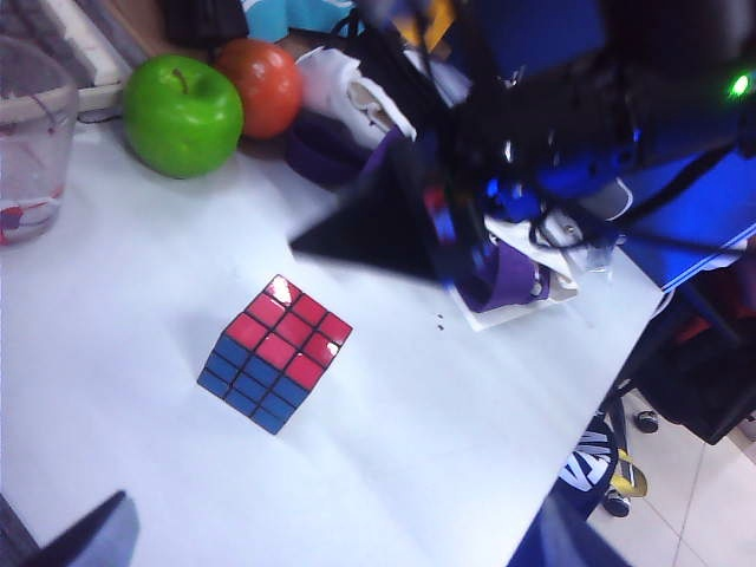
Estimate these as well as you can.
> The green apple is the goal: which vertical direction on screen gets the cube at (268, 359) there?
Up.
> Would the cube at (268, 359) be too wide for fingers opened to 3 centimeters? Write 1 for yes and 0 for no.
1
